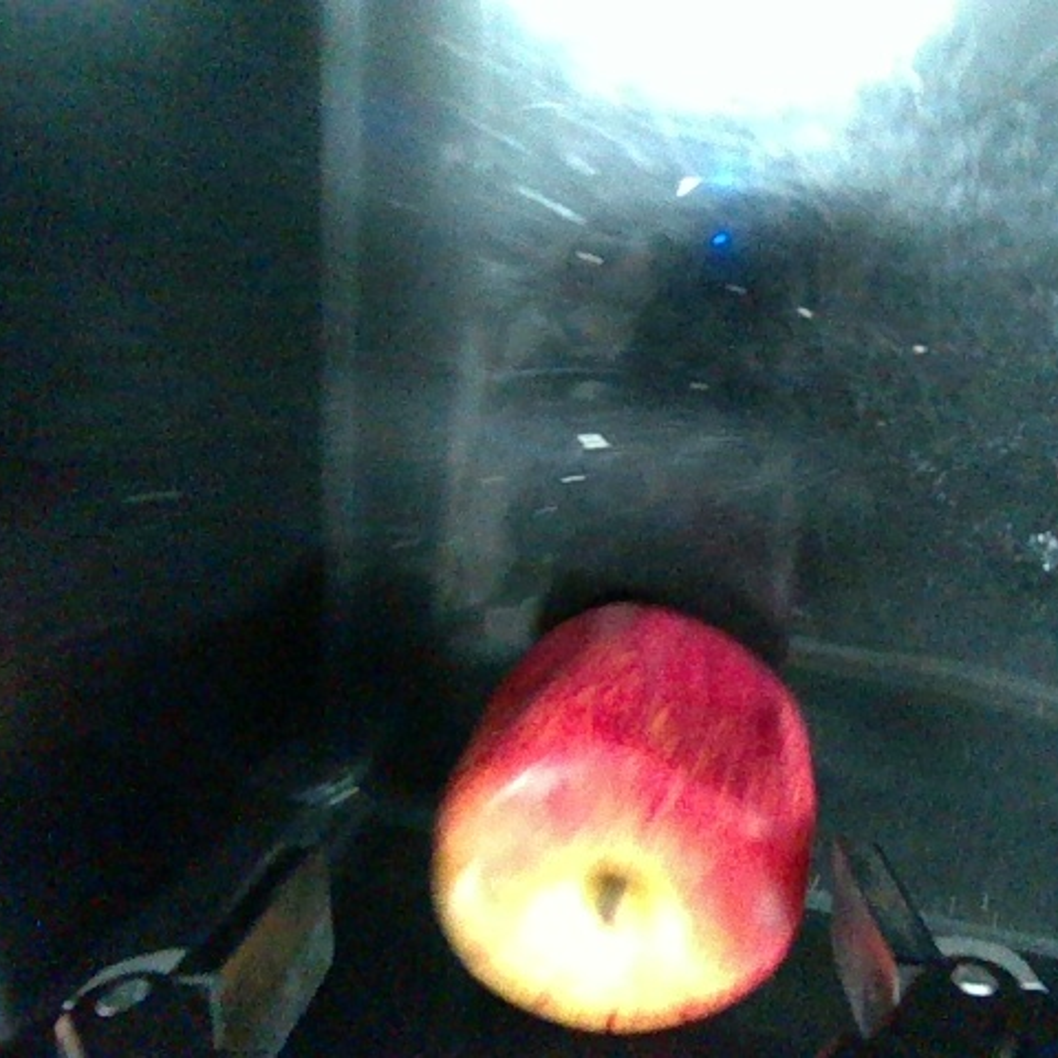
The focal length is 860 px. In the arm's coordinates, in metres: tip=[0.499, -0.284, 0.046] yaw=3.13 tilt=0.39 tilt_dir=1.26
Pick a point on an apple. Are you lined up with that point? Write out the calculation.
Apple: at (627, 821)
Where the gripper would land: (585, 861)
Error right in the picture: about 0.011 m
Error up in the picture: about 0.027 m
Picture right, in the arm's axes = (cos(yaw), sin(yaw)) = (cos(3.13), sin(3.13)) = (-1.000, 0.012)
Picture up, in the arm's axes = (-sin(yaw), cos(yaw)) = (-0.012, -1.000)
Move = error right * picture right + error up * picture up = 0.011 * (-1.000, 0.012) + 0.027 * (-0.012, -1.000) = (-0.011, -0.027) m
Goal = tip + move = (0.499, -0.284) + (-0.011, -0.027) = (0.488, -0.311) m
Length of the move = sqrt((-0.011)^2 + (-0.027)^2) = 0.029 m
Lined up (within 0.02 m)? 0.029 >= 0.02, so no
